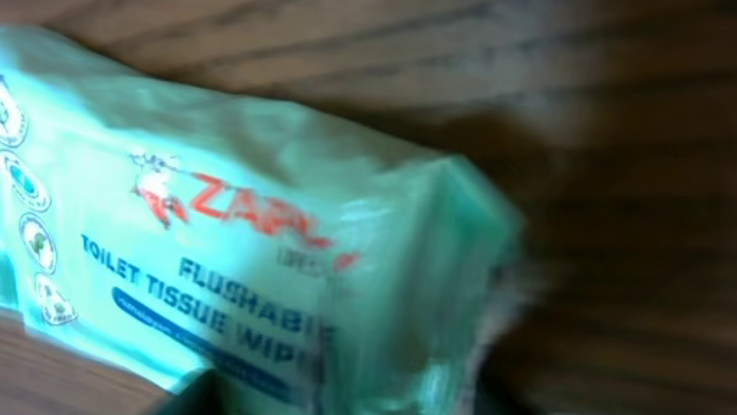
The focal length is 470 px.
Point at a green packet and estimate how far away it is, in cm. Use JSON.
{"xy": [223, 232], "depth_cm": 7.9}
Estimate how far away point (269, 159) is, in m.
0.077
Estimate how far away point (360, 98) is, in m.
0.082
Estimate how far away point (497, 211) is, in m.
0.078
